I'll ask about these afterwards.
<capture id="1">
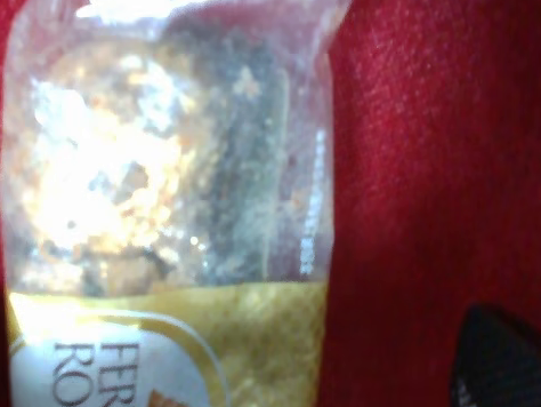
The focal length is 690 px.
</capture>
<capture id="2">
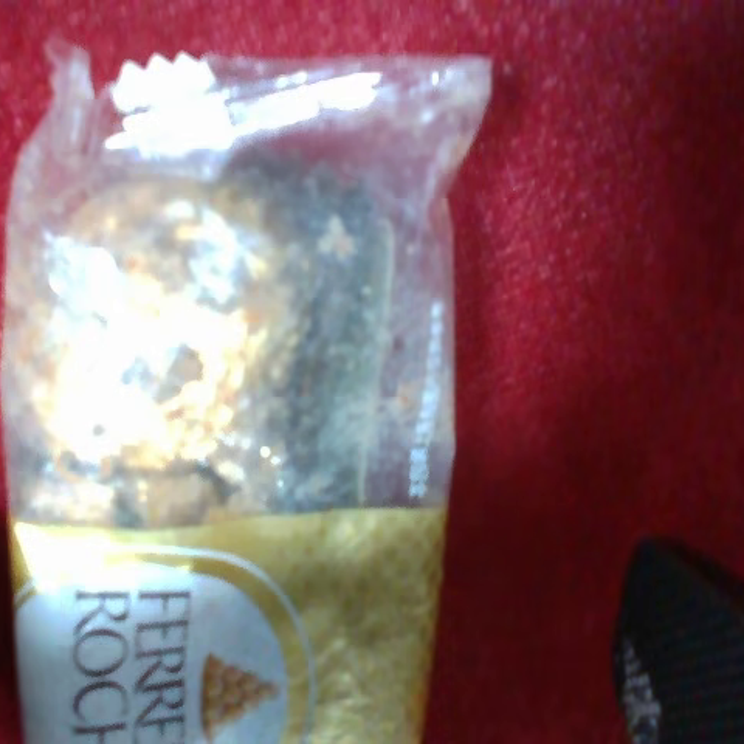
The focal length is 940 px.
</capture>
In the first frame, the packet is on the left.
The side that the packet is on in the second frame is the left.
